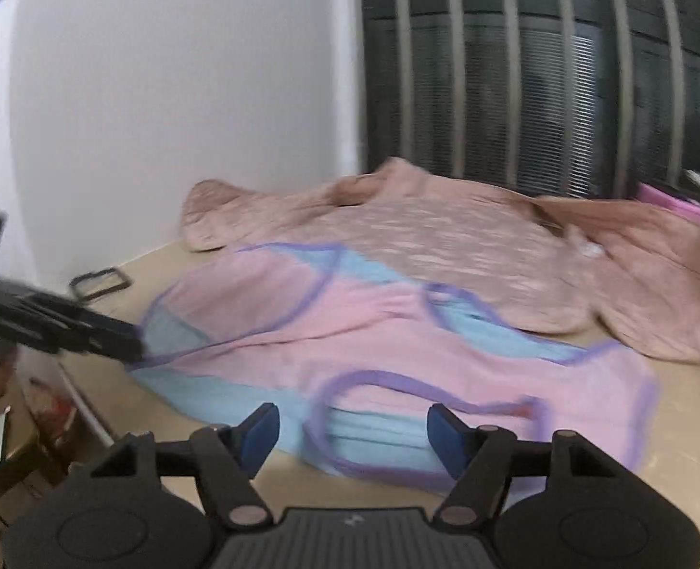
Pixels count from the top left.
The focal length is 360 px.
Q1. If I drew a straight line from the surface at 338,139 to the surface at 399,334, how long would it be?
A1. around 91.7 centimeters

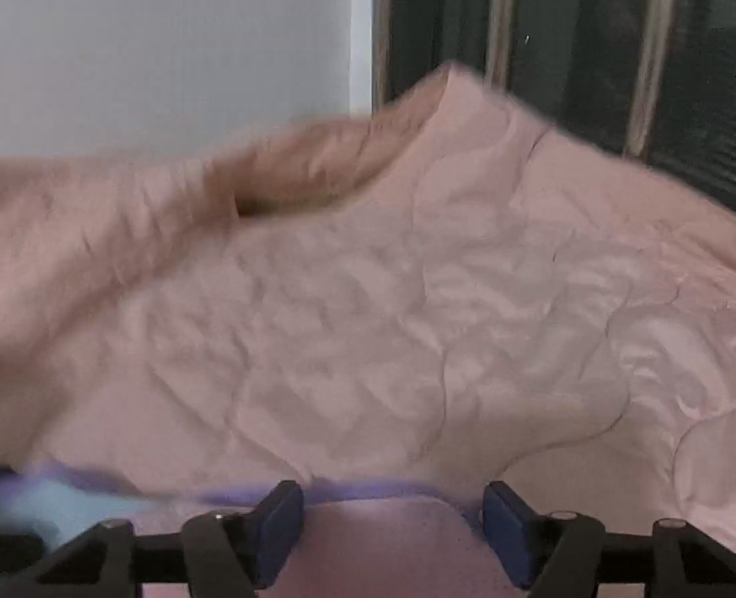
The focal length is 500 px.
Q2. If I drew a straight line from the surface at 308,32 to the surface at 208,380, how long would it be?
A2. around 49.9 centimeters

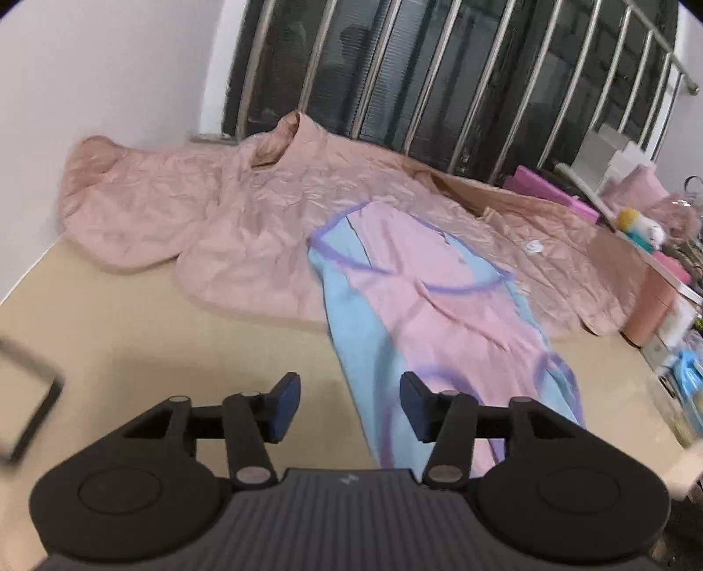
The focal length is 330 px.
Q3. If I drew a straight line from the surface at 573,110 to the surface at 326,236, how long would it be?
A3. around 88.9 centimeters

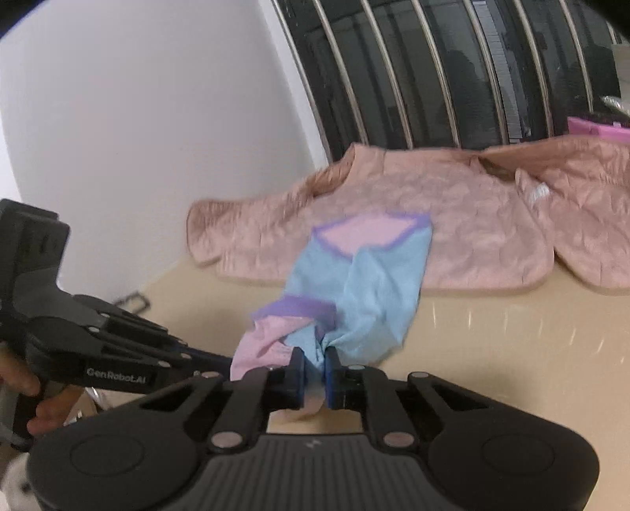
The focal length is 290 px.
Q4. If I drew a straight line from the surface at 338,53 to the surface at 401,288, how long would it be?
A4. around 75.0 centimeters

